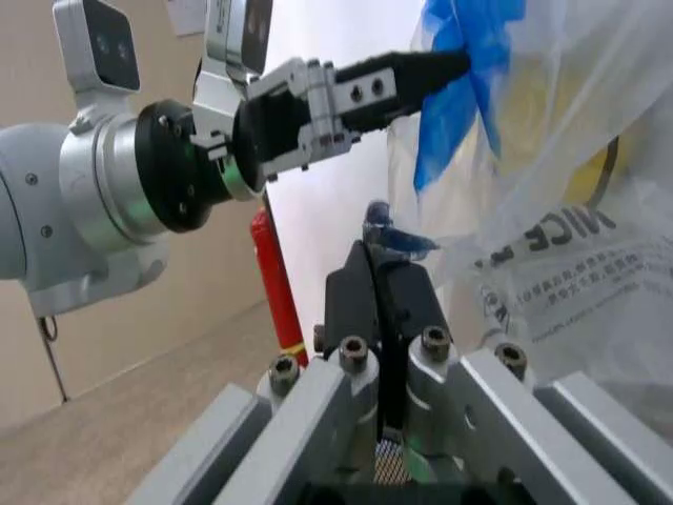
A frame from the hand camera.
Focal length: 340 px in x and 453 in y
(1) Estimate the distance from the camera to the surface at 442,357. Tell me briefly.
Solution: Estimated at 88 mm.
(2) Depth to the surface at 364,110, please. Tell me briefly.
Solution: I'd say 190 mm.
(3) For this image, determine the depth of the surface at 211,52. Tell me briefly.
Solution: Somewhere near 206 mm.
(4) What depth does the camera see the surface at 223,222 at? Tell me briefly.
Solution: Maybe 2212 mm.
